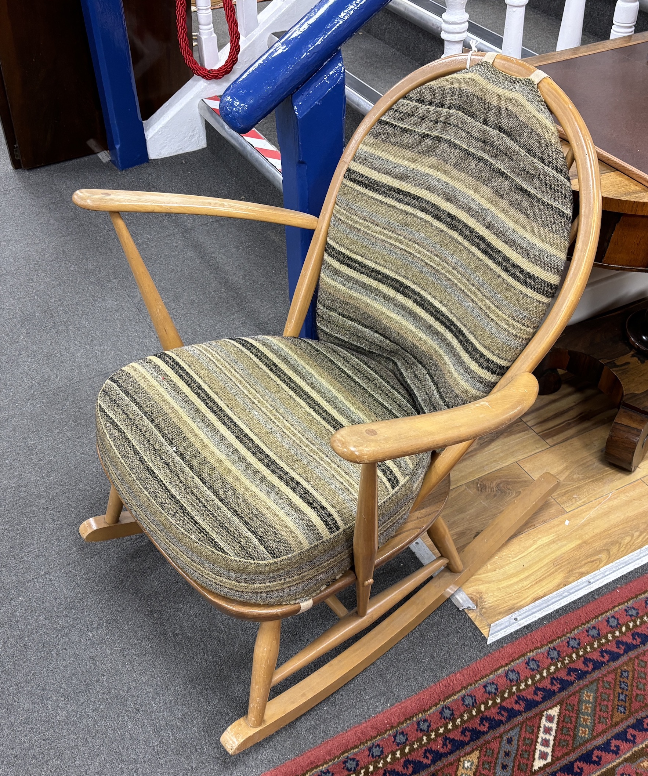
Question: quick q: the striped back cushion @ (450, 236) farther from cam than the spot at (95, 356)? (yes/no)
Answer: No.

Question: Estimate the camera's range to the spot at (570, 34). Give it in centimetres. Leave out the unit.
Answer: 192

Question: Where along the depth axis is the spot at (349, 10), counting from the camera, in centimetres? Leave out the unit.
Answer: 151

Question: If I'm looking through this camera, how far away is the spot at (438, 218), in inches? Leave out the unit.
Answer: 58

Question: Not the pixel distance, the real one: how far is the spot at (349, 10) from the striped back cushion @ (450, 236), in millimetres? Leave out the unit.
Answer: 334

